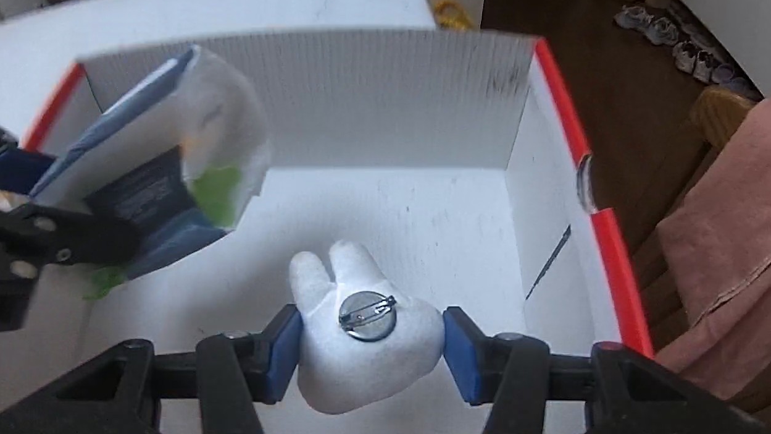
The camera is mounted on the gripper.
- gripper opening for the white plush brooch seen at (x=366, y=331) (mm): 41
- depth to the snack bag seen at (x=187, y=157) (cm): 16.0
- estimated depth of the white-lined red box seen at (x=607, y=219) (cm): 15.8
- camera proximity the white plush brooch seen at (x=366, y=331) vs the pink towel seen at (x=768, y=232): white plush brooch
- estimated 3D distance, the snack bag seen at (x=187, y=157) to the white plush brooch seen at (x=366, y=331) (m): 0.092
